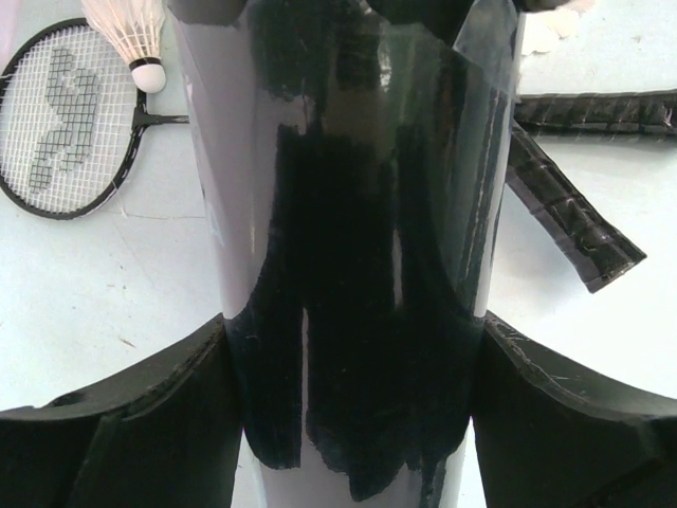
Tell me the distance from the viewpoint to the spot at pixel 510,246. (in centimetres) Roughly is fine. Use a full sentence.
Relative to the camera, the spot at pixel 510,246 sits at a depth of 27 centimetres.
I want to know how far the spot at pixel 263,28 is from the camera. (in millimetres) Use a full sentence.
Along the camera's viewing axis, the spot at pixel 263,28 is 63 millimetres out.
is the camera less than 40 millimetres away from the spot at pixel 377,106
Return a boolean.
false
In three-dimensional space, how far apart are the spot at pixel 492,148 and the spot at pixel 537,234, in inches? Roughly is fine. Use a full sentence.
The estimated distance from the spot at pixel 537,234 to the spot at pixel 492,148 is 8 inches.
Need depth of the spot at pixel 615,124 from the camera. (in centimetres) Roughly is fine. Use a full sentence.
The estimated depth of the spot at pixel 615,124 from the camera is 23 centimetres.
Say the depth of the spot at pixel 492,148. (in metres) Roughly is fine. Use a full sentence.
The range from the camera to the spot at pixel 492,148 is 0.08 metres.
